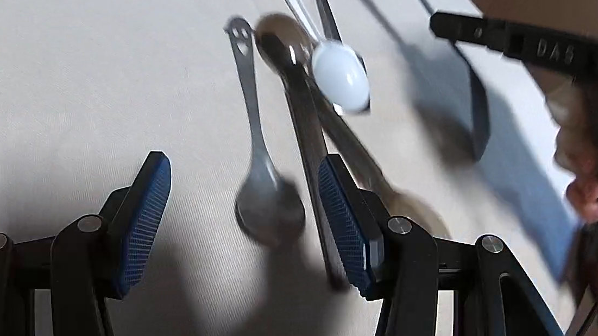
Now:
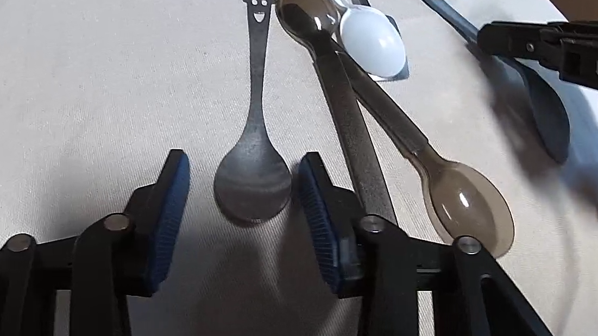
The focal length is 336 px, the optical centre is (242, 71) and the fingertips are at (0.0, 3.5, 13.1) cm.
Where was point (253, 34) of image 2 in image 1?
[233, 59]
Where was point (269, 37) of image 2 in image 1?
[247, 64]
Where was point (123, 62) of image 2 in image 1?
[109, 72]
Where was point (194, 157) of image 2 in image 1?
[173, 166]
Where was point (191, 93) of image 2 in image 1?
[172, 110]
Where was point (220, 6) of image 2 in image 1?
[204, 26]
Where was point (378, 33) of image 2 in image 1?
[346, 68]
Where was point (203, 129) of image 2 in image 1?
[182, 146]
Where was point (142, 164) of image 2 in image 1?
[122, 175]
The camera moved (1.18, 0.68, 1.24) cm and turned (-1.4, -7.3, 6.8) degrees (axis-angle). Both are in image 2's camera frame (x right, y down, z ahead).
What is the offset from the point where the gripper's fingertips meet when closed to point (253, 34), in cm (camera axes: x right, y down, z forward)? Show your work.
Same point in image 1: (233, 59)
Lens distortion: small
Without the rotation = (233, 59) rotated by (1.4, 7.3, -6.8) degrees = (274, 49)
Parallax in x = 274 - 253 = 21 px
Pixels from centre = 274 - 242 = 32 px
Depth = (focal length × move right - pixels from centre × move ahead) / parallax = (336 × 1.18 - 32 × 1.24) / 21 = (396.48 - 39.68) / 21 = 356.8 / 21 = 17.0 cm
Right of the camera = (x - centre x) × depth / focal length = (253 - 242) × 17.0 / 336 = 0.6 cm
Down from the camera = (y - centre y) × depth / focal length = (34 - 71) × 17.0 / 336 = -1.9 cm
Offset = (right, down, depth) - fingertips = (0.6, -1.9, 17.0) - (0.0, 3.5, 13.1) = (0.6, -5.4, 3.9) cm
If I closed now, would that point be between the fingertips? no
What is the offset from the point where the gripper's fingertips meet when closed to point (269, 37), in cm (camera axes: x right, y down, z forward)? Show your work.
Same point in image 1: (247, 64)
Lens distortion: small
Without the rotation = (247, 64) rotated by (1.4, 7.3, -6.8) degrees = (289, 53)
Parallax in x = 289 - 269 = 20 px
Pixels from centre = 289 - 242 = 47 px
Depth = (focal length × move right - pixels from centre × move ahead) / parallax = (336 × 1.18 - 47 × 1.24) / 20 = (396.48 - 58.28) / 20 = 338.2 / 20 = 16.9 cm
Right of the camera = (x - centre x) × depth / focal length = (269 - 242) × 16.9 / 336 = 1.4 cm
Down from the camera = (y - centre y) × depth / focal length = (37 - 71) × 16.9 / 336 = -1.7 cm
Offset = (right, down, depth) - fingertips = (1.4, -1.7, 16.9) - (0.0, 3.5, 13.1) = (1.4, -5.2, 3.8) cm
If I closed now, would that point be between the fingertips? no
